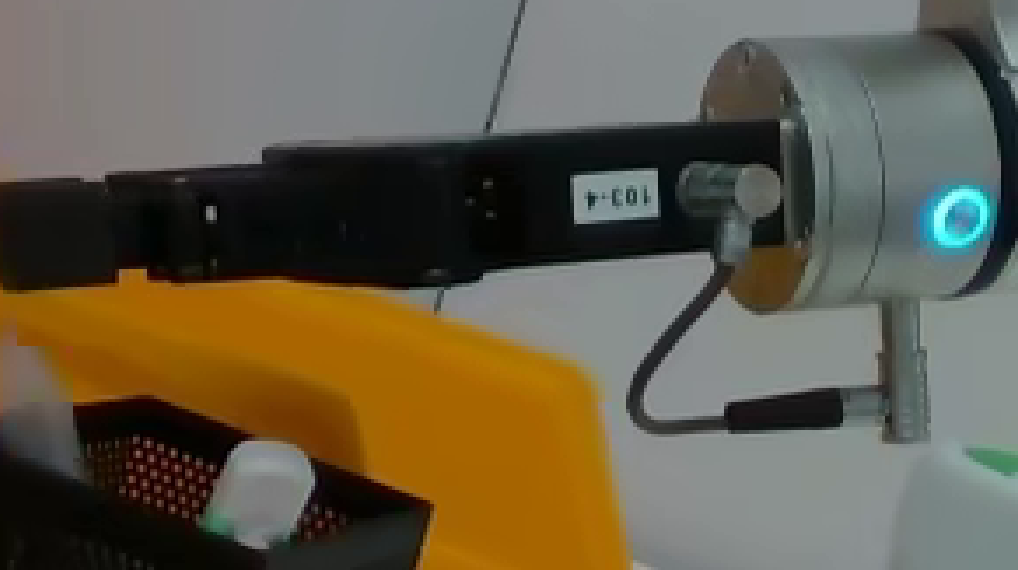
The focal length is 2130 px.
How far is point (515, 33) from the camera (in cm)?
91.2
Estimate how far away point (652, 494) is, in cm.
90.6
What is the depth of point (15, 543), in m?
0.386
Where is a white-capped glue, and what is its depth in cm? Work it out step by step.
Position in the image: (264, 484)
Edges: (222, 476), (303, 509)
Apparent size = sqrt((303 - 222)**2 + (509 - 476)**2) = 87 px
True size ~ 1.7 cm
Depth = focal length * true size / apparent size = 2130 * 1.7 / 87 = 41.6 cm
